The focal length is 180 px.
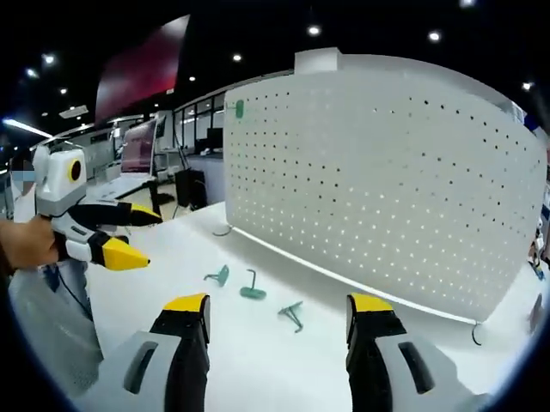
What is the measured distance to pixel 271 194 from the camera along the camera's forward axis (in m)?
0.370

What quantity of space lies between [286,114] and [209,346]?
0.389 m

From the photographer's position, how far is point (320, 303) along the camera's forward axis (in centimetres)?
27.2

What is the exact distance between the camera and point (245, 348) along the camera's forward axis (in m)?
0.191

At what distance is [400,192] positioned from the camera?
0.710 feet

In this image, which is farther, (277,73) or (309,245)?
(277,73)

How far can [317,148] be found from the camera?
0.915 feet

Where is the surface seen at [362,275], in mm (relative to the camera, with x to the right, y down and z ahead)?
(154, 116, 292)

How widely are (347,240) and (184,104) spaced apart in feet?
20.753

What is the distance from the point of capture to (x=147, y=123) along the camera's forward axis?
544 millimetres

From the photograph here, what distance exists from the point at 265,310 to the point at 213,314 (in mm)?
83

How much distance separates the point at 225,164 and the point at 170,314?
0.413 m

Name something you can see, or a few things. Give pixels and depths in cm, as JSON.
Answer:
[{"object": "upright stem", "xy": [253, 286], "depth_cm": 28.8}, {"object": "green hook", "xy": [238, 109], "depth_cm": 35.4}]

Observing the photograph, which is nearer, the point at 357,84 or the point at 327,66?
the point at 357,84

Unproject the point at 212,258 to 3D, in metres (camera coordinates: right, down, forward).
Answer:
(-0.142, 0.101, 0.370)

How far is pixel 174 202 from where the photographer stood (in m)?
2.729

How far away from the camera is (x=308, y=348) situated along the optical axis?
0.194 meters
